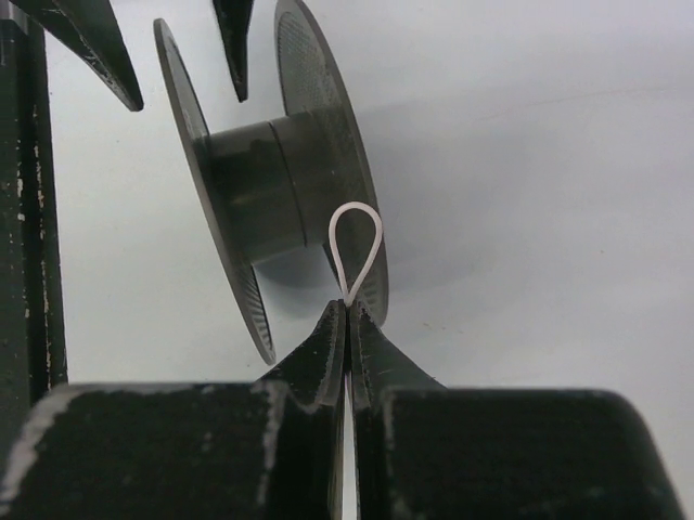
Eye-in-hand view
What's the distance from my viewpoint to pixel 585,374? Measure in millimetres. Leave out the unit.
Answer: 373
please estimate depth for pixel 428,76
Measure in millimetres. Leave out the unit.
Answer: 406
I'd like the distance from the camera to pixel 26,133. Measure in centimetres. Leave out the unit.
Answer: 34.7
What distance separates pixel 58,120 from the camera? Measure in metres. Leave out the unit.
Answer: 0.353
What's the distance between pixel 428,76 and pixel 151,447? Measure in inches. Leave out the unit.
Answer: 17.0
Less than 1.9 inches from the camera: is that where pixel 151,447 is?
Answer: Yes.
